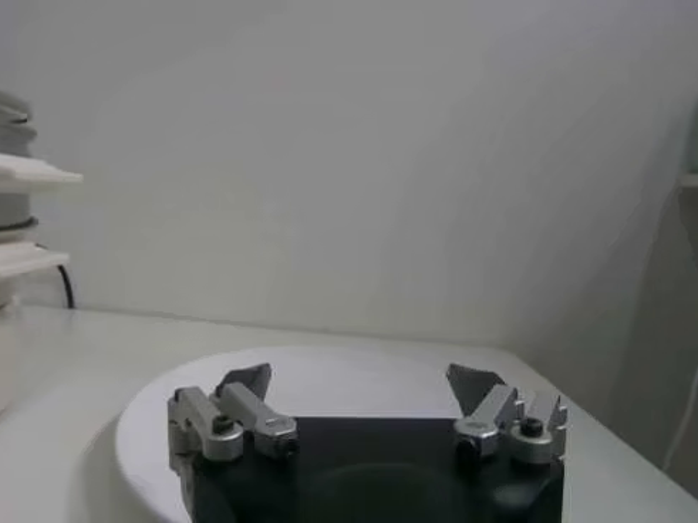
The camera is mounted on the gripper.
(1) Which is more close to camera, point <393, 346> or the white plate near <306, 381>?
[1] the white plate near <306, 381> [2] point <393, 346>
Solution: [1]
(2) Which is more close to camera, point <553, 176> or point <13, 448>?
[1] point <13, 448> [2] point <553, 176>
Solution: [1]
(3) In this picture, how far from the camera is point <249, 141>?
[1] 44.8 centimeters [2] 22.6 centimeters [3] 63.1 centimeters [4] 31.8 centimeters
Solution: [3]
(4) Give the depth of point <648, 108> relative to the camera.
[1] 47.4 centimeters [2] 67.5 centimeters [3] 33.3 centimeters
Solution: [2]
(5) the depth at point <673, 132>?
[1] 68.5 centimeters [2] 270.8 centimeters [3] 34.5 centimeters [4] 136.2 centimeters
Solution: [1]
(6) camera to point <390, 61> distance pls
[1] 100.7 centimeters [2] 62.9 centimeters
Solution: [2]
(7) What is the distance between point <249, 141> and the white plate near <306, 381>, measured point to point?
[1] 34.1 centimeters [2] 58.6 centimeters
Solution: [1]
